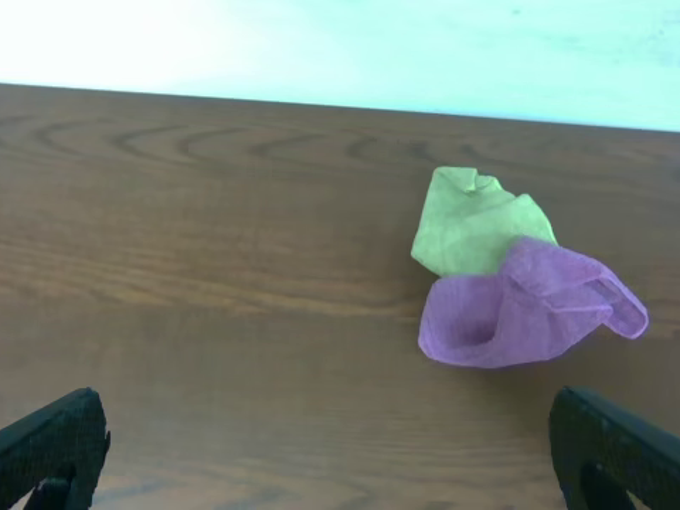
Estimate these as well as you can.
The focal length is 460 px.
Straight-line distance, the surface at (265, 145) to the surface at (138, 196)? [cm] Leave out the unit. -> 18.7
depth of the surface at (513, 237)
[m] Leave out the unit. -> 0.550
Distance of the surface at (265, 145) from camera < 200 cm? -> yes
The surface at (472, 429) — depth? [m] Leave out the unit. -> 0.467
